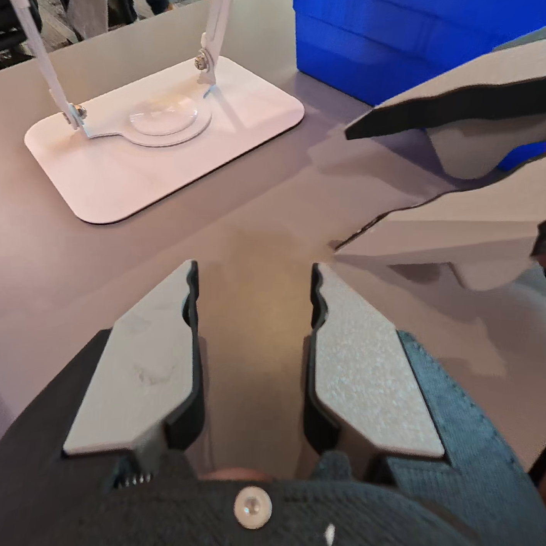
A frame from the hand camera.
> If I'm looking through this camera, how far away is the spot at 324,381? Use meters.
0.075 m.
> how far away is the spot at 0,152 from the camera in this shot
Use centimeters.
27.5 cm.
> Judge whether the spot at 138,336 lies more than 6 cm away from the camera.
Yes.
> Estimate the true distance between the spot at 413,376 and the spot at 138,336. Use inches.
2.9 in.
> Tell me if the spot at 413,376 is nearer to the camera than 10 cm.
Yes.
